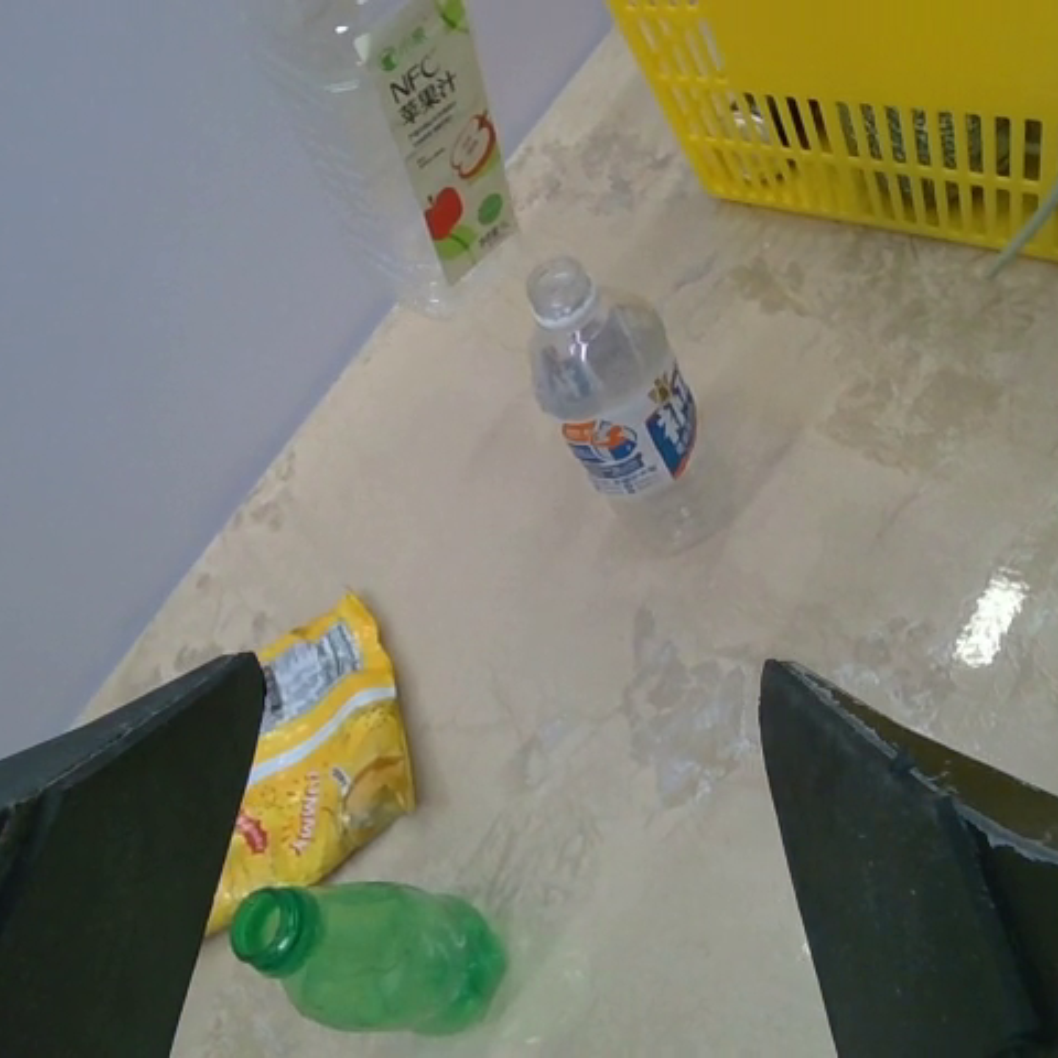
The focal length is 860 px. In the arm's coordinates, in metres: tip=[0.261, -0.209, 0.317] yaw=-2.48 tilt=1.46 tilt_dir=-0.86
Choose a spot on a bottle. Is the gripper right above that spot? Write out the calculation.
Bottle: at (371, 957)
Where the gripper would land: (817, 946)
Error right in the image ≈ -0.156 m
Error up in the image ≈ -0.009 m
Image right, in the arm's axes = (cos(yaw), sin(yaw)) = (cos(-2.48), sin(-2.48)) = (-0.789, -0.614)
Image up, in the arm's axes = (-sin(yaw), cos(yaw)) = (0.614, -0.789)
Move = error right × image right + error up × image up = -0.156 × (-0.789, -0.614) + (-0.009) × (0.614, -0.789) = (0.118, 0.103) m
Goal = tip + move = (0.261, -0.209) + (0.118, 0.103) = (0.379, -0.106) m
Length of the move = √(0.118² + 0.103²) = 0.157 m
Lined up (within 0.02 m)? 0.157 ≥ 0.02, so no
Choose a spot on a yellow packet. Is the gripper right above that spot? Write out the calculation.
Yellow packet: at (331, 770)
Where the gripper would land: (817, 946)
Error right in the image ≈ -0.254 m
Error up in the image ≈ 0.109 m
Image right, in the arm's axes = (cos(yaw), sin(yaw)) = (cos(-2.48), sin(-2.48)) = (-0.789, -0.614)
Image up, in the arm's axes = (-sin(yaw), cos(yaw)) = (0.614, -0.789)
Move = error right × image right + error up × image up = -0.254 × (-0.789, -0.614) + 0.109 × (0.614, -0.789) = (0.267, 0.070) m
Goal = tip + move = (0.261, -0.209) + (0.267, 0.070) = (0.528, -0.139) m
Length of the move = √(0.267² + 0.070²) = 0.276 m
Lined up (within 0.02 m)? 0.276 ≥ 0.02, so no
